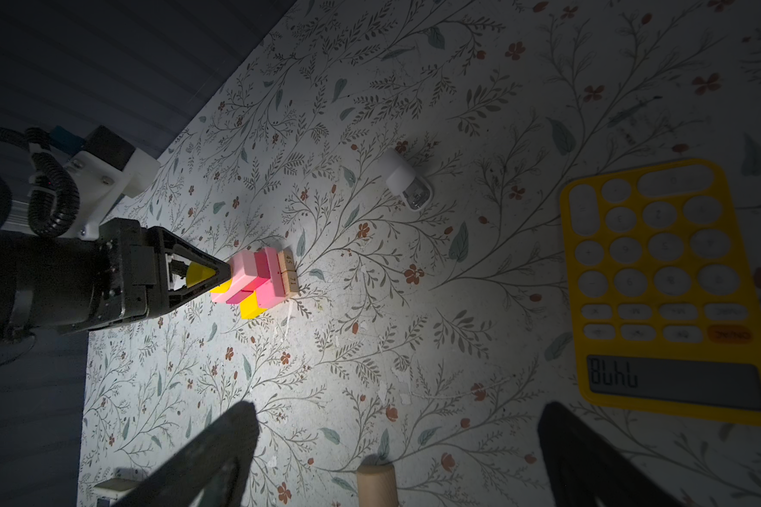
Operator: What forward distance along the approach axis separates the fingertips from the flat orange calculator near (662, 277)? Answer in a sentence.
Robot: Projected onto the approach axis, the distance from the fingertips to the flat orange calculator near (662, 277) comes to 8.4cm.
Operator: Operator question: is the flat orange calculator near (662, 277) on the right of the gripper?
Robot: yes
